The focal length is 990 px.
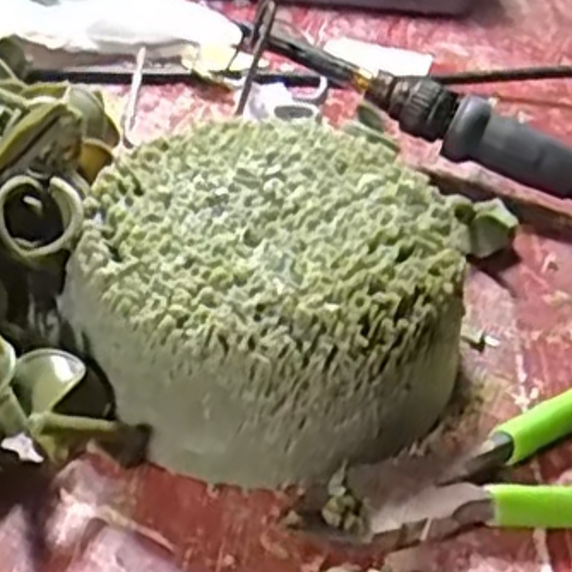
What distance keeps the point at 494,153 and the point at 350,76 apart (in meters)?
0.058

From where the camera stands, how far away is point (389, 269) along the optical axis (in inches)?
9.70

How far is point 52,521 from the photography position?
234mm

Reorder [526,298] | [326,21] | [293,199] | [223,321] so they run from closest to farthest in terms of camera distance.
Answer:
[223,321]
[293,199]
[526,298]
[326,21]

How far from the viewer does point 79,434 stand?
0.225m

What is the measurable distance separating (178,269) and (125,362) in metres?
0.026

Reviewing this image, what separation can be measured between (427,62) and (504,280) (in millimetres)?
142

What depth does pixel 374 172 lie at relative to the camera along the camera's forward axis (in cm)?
27.7

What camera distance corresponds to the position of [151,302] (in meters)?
0.236

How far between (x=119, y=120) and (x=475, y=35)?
183 millimetres

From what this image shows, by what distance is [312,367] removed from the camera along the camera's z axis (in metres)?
0.232

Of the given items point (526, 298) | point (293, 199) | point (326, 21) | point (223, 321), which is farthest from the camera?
point (326, 21)

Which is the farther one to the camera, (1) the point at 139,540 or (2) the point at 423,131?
(2) the point at 423,131

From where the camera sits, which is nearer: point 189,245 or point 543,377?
point 189,245

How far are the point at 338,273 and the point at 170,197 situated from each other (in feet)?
0.168

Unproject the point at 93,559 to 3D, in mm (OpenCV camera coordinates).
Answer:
(-45, 63, 229)

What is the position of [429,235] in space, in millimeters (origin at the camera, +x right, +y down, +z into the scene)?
(37, -13, 262)

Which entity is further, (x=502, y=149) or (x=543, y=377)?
(x=502, y=149)

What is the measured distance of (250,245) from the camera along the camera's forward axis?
0.822 feet

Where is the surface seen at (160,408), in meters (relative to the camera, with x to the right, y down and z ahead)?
(-0.031, 0.030, 0.241)

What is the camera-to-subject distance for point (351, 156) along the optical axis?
0.282 metres

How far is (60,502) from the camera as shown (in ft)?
0.779

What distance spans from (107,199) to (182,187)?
0.067 ft
